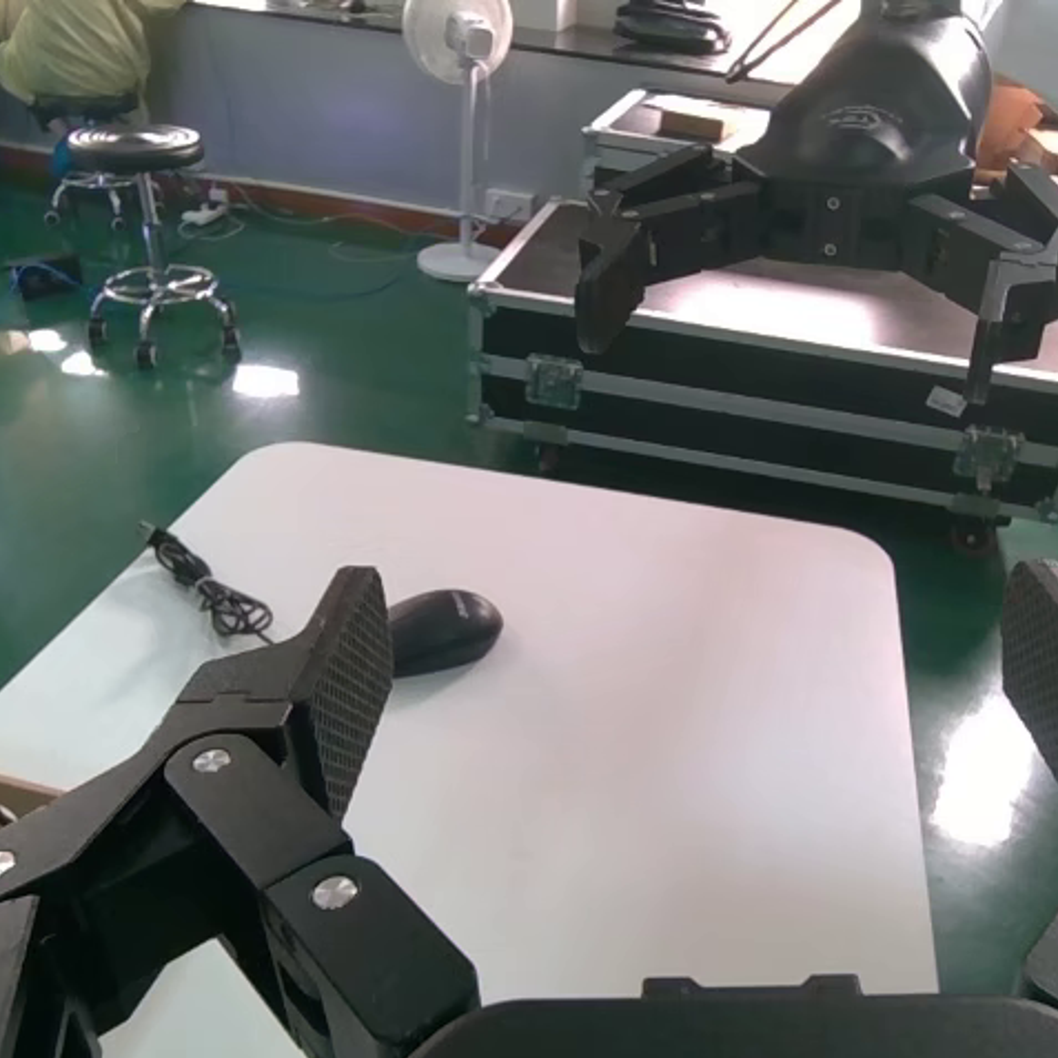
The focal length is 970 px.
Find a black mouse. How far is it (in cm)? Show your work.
Position in the image: (444, 631)
Edge pixels: (440, 591), (451, 668)
Apparent size = sqrt((451 - 440)^2 + (668 - 591)^2) = 78 px
Actual size: about 5.2 cm
Depth = focal length * actual size / apparent size = 970 * 5.2 / 78 = 64.7 cm
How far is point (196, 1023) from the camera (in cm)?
43.9
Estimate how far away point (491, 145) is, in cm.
322.4
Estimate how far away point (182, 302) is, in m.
2.85
